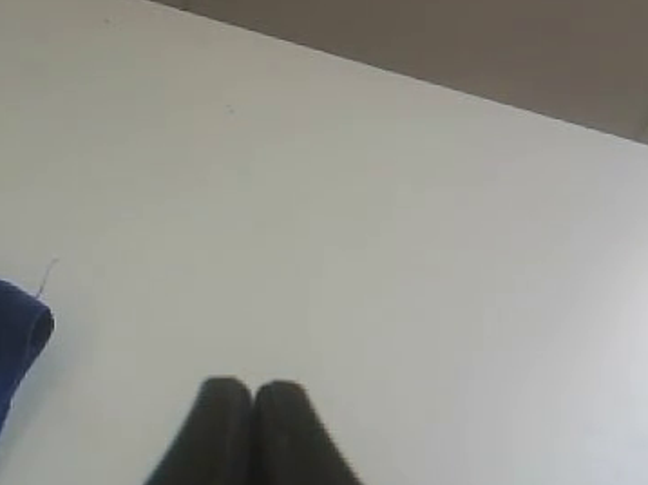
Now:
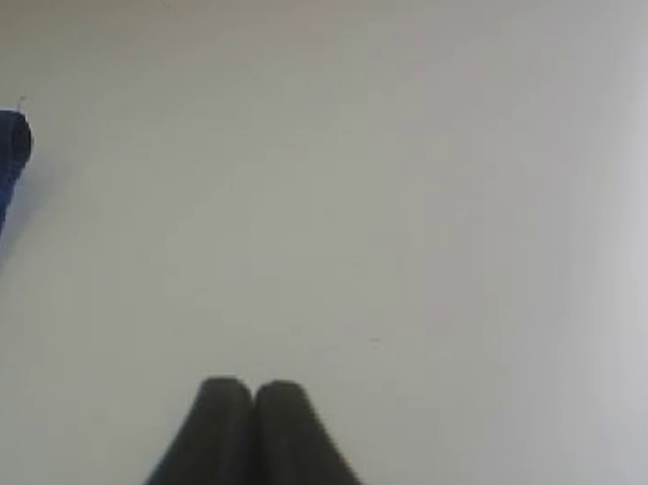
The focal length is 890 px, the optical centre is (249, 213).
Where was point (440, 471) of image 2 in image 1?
out of view
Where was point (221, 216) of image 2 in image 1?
hidden
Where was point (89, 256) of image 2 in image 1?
out of view
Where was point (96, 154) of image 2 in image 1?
[117, 335]
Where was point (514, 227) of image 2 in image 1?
out of view
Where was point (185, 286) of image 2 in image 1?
out of view
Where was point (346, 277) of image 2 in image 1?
out of view
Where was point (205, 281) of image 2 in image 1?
out of view
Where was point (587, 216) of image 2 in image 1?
out of view
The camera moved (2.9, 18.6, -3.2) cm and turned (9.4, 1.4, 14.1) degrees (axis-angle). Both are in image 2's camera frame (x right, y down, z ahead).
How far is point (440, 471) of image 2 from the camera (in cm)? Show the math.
In image 1: out of view, so can't triangulate
Depth ≈ 30.5 cm
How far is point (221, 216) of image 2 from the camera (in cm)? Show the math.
In image 1: hidden, so can't triangulate
Depth ≈ 43.0 cm
